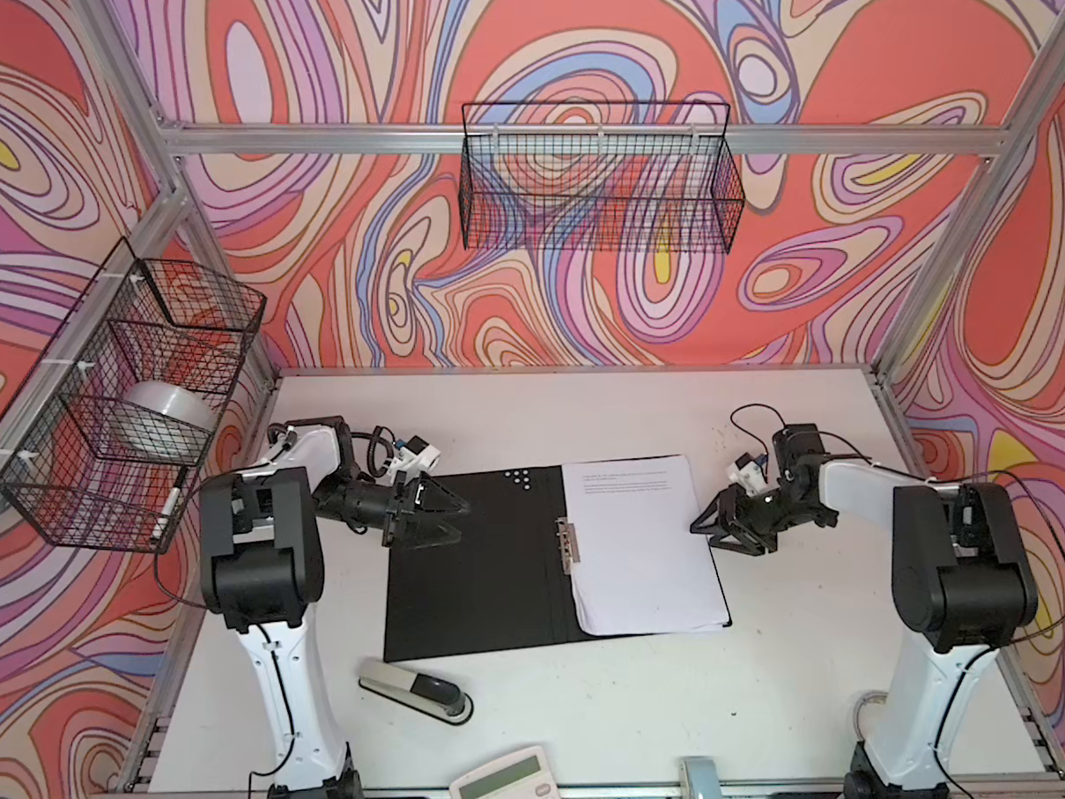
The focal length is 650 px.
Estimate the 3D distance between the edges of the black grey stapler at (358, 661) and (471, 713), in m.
0.166
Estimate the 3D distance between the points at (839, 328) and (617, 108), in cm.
60.3
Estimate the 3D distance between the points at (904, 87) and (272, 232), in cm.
96.6
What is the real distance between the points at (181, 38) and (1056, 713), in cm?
144.8
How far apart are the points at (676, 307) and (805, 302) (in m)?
0.230
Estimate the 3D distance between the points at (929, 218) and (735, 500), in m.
0.589
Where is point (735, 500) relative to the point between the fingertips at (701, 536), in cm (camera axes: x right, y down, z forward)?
2.8, -6.3, -8.5
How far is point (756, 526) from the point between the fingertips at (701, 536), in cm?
11.0
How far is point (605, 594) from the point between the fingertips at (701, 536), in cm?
17.9
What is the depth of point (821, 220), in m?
1.065
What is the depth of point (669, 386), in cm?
125.8
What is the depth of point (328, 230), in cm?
105.1
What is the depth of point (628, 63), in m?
0.883
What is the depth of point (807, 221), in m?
1.046
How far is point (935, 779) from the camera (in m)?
0.636
